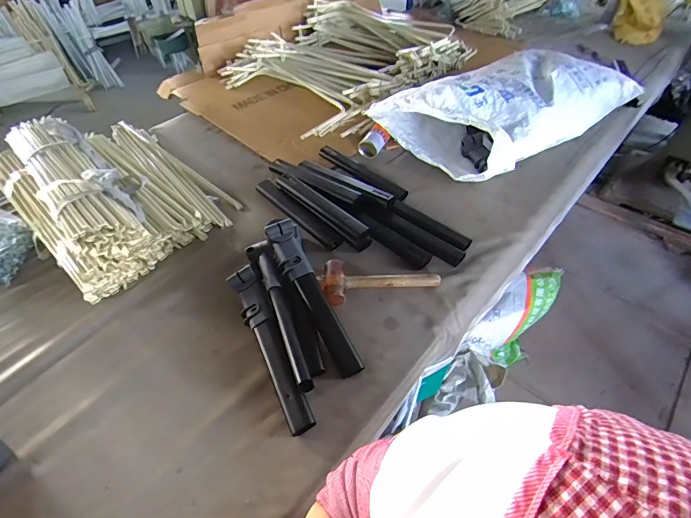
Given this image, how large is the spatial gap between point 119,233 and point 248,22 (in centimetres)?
133.2

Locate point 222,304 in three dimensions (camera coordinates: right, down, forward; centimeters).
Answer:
(-28.0, 10.3, 85.6)

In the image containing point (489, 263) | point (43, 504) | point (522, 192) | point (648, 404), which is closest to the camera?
point (43, 504)

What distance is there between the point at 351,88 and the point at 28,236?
1.080m

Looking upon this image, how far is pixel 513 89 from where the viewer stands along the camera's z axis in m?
1.162

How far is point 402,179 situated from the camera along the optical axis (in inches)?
44.00

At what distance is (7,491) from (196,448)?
1.020 ft

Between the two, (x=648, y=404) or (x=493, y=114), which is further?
(x=648, y=404)

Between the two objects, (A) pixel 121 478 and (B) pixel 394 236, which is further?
(B) pixel 394 236

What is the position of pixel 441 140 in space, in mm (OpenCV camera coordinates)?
(321, -396, 1261)

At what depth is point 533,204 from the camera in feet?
3.512

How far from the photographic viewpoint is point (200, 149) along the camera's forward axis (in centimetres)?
127.2

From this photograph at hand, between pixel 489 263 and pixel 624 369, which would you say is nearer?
pixel 489 263

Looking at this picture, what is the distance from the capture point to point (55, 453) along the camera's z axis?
0.669 metres

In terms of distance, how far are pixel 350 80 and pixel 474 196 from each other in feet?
2.483

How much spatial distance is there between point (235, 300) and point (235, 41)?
1.434m

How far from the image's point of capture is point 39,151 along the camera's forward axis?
3.374 ft

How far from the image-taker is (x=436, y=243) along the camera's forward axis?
92.8cm

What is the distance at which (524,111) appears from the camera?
3.628 feet

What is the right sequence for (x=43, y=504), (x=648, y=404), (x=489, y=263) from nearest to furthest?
1. (x=43, y=504)
2. (x=489, y=263)
3. (x=648, y=404)

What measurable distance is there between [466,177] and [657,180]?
192.7 centimetres

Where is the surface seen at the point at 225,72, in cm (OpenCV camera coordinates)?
(-48.8, -76.2, 154.0)

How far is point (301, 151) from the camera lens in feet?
4.076
